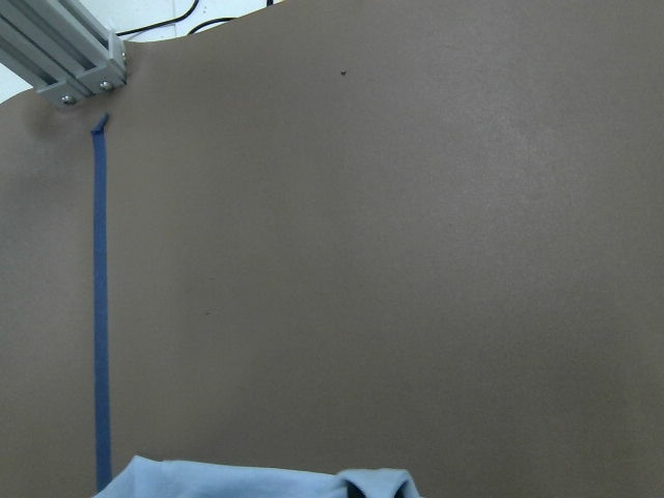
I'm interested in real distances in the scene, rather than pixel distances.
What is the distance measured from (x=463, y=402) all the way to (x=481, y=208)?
0.340ft

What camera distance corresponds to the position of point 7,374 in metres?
0.31

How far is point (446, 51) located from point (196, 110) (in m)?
0.17

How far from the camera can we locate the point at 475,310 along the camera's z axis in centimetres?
24.9

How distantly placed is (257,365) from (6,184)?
0.26 meters

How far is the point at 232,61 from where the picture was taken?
0.34m

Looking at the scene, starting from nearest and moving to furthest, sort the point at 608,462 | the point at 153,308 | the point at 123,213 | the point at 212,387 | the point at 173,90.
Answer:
the point at 608,462, the point at 212,387, the point at 153,308, the point at 123,213, the point at 173,90

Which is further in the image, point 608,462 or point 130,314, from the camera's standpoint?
point 130,314

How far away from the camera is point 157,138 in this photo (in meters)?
0.34

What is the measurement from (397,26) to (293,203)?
138mm

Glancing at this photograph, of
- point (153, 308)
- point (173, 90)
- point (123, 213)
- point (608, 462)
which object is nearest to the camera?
point (608, 462)

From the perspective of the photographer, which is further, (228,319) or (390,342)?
(228,319)

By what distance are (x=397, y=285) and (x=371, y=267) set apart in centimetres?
1.8

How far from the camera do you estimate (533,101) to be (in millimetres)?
275

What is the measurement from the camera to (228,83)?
34.0 centimetres

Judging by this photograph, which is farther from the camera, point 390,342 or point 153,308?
point 153,308

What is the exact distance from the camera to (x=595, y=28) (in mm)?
279

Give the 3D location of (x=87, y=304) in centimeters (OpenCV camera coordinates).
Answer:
(-16.1, 3.7, 31.4)

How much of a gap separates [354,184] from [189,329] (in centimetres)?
13.2

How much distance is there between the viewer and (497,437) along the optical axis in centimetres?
22.8

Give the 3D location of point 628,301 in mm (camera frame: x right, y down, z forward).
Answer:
(143, 26, 232)

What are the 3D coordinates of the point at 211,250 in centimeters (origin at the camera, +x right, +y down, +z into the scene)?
(-7.7, 0.2, 30.2)

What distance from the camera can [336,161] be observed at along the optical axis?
0.977 feet
